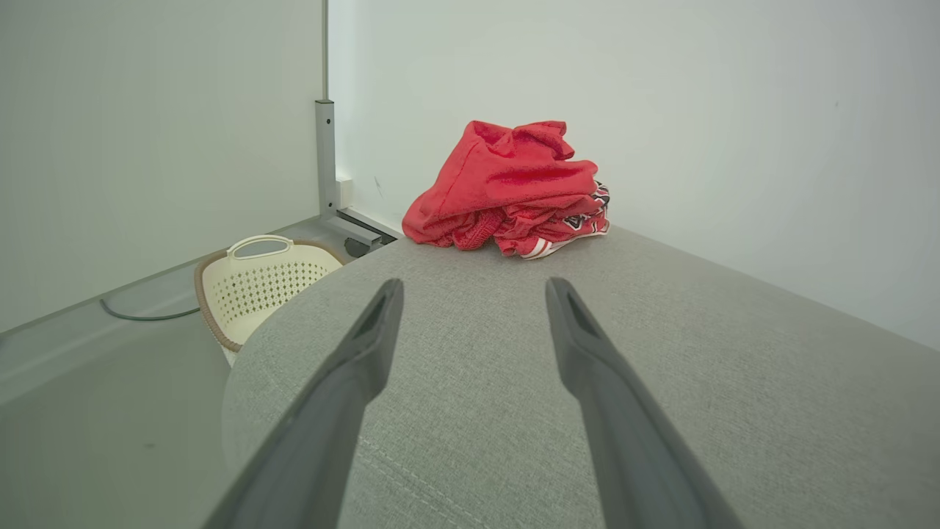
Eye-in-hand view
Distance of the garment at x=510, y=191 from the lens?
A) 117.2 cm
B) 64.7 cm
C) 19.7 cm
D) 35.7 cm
D
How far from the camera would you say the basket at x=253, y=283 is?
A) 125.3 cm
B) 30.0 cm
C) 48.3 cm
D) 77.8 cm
D
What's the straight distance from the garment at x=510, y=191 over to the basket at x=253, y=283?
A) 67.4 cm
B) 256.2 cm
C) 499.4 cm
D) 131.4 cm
A
